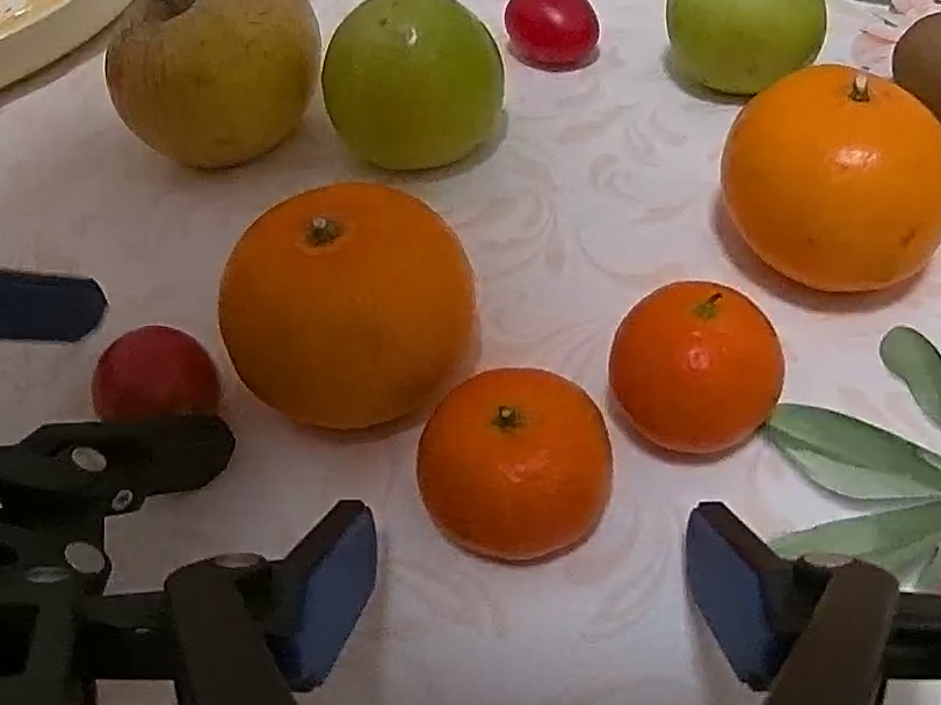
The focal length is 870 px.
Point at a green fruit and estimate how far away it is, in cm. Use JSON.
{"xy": [407, 70], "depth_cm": 23.0}
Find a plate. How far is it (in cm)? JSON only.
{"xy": [1, 7], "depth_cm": 40.1}
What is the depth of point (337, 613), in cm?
11.5
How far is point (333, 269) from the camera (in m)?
0.174
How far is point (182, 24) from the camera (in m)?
0.232
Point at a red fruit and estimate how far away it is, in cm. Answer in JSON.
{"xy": [549, 17], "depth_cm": 28.4}
